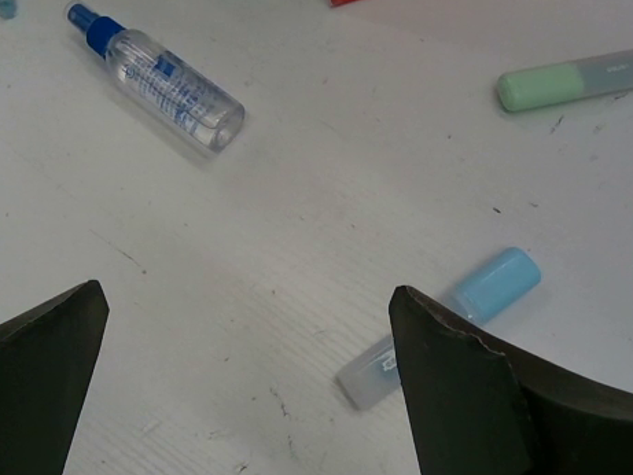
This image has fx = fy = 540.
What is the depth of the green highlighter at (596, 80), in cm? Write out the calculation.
Actual size ~ 2.3 cm
Opposite edges: (592, 58), (599, 95)
Size in the image = sqrt((599 - 592)**2 + (95 - 58)**2) = 38 px
Depth = focal length * actual size / size in the image = 540 * 2.3 / 38 = 32.7 cm
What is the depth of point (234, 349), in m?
0.285
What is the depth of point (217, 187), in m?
0.313
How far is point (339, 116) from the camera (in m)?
0.324
